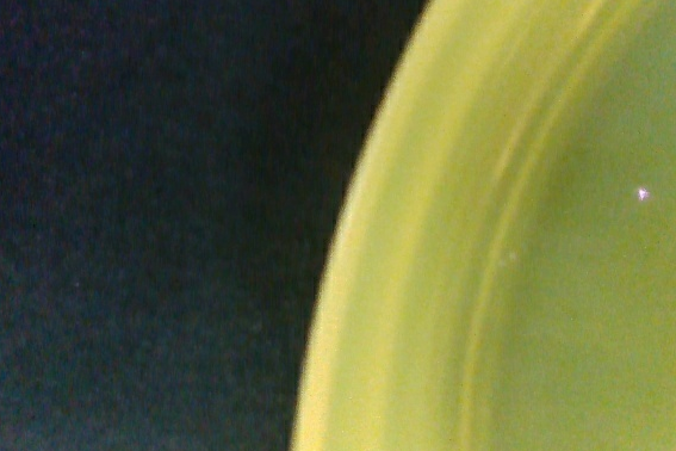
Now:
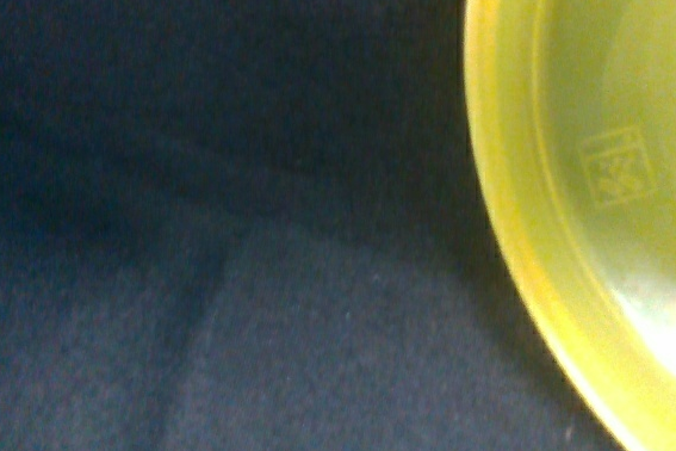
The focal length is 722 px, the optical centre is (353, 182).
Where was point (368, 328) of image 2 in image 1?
out of view
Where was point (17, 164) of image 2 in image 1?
out of view
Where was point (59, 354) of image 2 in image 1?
out of view
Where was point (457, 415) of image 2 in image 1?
out of view
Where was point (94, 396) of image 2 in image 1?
out of view
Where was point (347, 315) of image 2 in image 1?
out of view
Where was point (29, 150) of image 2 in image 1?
out of view
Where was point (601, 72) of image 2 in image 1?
out of view
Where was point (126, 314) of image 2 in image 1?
out of view
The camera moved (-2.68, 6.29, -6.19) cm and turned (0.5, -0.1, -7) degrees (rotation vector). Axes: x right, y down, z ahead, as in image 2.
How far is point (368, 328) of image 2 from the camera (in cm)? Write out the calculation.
Match in image 1: out of view, so can't triangulate
Estimated depth ≈ 13.8 cm
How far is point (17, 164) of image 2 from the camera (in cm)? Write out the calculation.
Match in image 1: out of view, so can't triangulate
Estimated depth ≈ 13.9 cm
